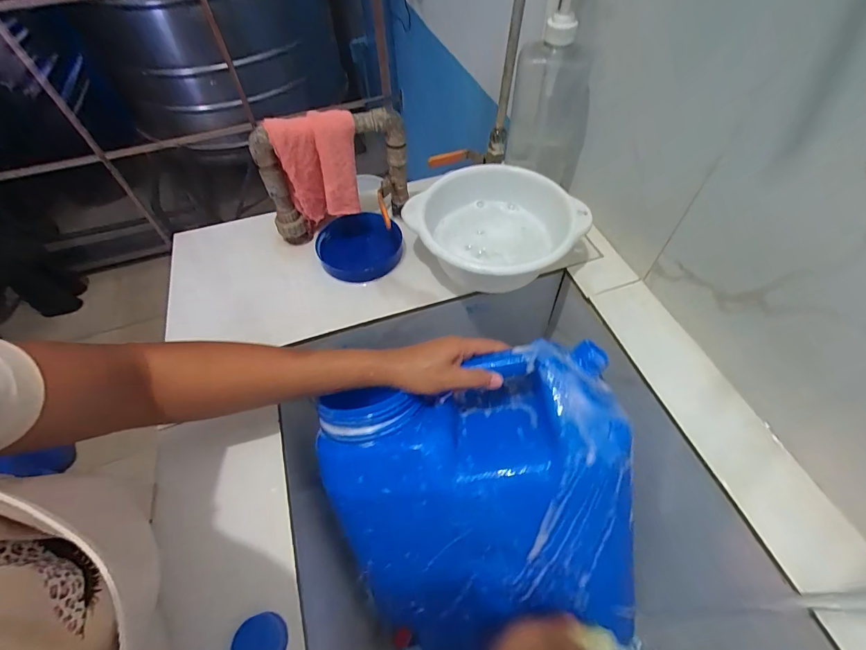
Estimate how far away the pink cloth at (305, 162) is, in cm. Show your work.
Endpoints: (315, 111), (315, 227)
Physical span ≈ 15.8 cm
Span in pixels = 227 - 111 = 116 px
Focal length ≈ 390 px
Distance from the camera = focal length * physical span / span in pixels = 390 * 15.8 / 116 = 53.1 cm
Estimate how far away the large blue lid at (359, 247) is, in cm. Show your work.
Endpoints: (315, 247), (403, 247)
Physical span ≈ 12.9 cm
Span in pixels = 403 - 315 = 88 px
Distance from the camera = focal length * physical span / span in pixels = 390 * 12.9 / 88 = 57.2 cm
